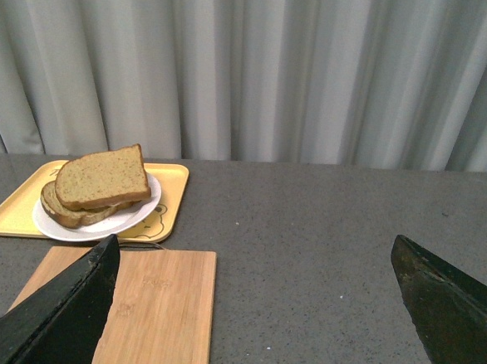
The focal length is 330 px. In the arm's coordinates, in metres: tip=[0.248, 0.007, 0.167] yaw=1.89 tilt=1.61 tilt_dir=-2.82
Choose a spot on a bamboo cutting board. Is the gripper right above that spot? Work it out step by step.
Bamboo cutting board: pixel (159, 322)
Where the gripper would land: below the image
Offset right in the image ≈ -0.086 m
Offset up in the image ≈ 0.166 m
Image right, in the arm's axes = (cos(yaw), sin(yaw)) = (cos(1.89), sin(1.89)) = (-0.314, 0.949)
Image up, in the arm's axes = (-sin(yaw), cos(yaw)) = (-0.949, -0.314)
Move = offset right × image right + offset up × image up = -0.086 × (-0.314, 0.949) + 0.166 × (-0.949, -0.314) = (-0.131, -0.134) m
Target = tip + move = (0.248, 0.007) + (-0.131, -0.134) = (0.117, -0.127) m
Length of the move = √((-0.131)² + (-0.134)²) = 0.187 m
Lined up (within 0.02 m)? 0.187 ≥ 0.02, so no
